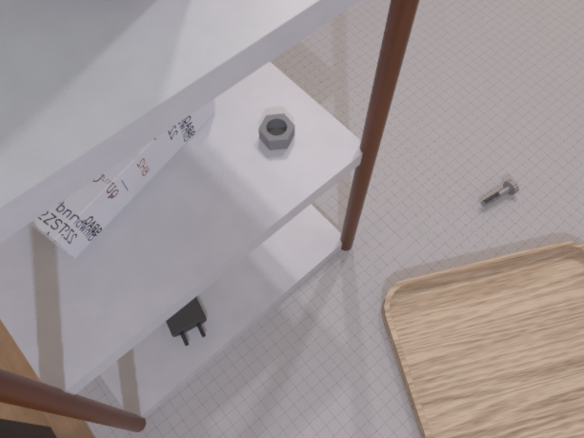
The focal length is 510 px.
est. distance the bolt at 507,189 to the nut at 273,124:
343 mm
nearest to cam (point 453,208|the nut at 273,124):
the nut at 273,124
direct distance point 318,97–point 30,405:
521 mm
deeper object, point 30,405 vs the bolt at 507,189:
the bolt at 507,189
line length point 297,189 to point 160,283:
126 mm
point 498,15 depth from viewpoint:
764 mm
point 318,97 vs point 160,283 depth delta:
330 mm
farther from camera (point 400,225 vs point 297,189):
point 400,225
